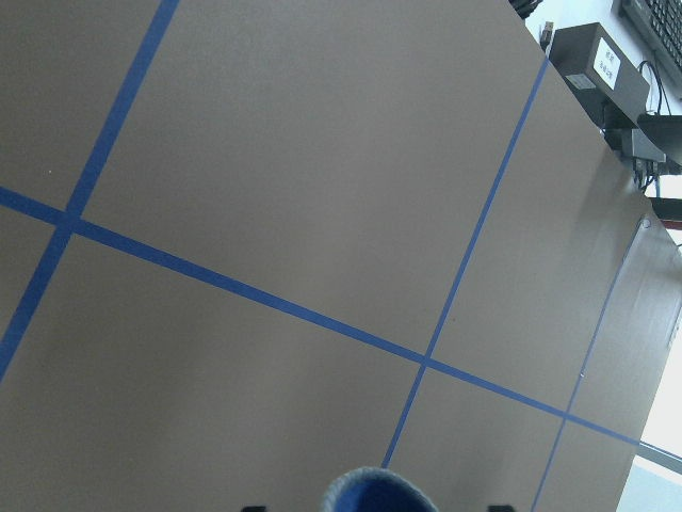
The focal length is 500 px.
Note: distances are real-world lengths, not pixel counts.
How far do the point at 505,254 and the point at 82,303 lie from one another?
1.589ft

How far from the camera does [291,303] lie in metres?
0.43

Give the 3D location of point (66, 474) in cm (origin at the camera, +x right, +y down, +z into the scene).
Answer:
(-19.1, 14.9, 34.2)

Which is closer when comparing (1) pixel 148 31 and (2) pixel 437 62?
(1) pixel 148 31

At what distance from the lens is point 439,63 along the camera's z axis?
0.49m

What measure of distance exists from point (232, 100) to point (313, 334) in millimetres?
214

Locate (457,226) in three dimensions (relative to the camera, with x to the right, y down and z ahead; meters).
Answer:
(0.130, -0.036, 0.557)

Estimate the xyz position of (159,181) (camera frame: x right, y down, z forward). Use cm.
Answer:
(-12.7, -5.4, 34.6)

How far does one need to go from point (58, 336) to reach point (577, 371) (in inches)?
30.28

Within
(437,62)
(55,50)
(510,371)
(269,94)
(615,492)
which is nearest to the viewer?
(55,50)

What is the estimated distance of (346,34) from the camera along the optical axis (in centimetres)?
42.1

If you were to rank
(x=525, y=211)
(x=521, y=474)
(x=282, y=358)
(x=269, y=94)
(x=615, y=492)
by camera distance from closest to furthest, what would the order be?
(x=269, y=94) < (x=282, y=358) < (x=525, y=211) < (x=521, y=474) < (x=615, y=492)

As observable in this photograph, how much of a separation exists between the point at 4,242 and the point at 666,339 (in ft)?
3.94

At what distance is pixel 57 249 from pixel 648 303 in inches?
40.02

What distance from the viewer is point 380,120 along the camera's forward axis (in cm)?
46.1

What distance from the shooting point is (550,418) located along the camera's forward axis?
30.97 inches

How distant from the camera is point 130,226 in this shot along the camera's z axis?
13.36 inches

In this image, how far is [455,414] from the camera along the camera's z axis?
24.50 inches

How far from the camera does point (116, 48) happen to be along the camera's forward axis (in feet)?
1.03

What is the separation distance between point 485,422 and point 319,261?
1.244ft

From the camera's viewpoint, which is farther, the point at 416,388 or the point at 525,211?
the point at 525,211

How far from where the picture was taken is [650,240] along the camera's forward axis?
0.91 m

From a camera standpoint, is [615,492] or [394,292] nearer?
[394,292]
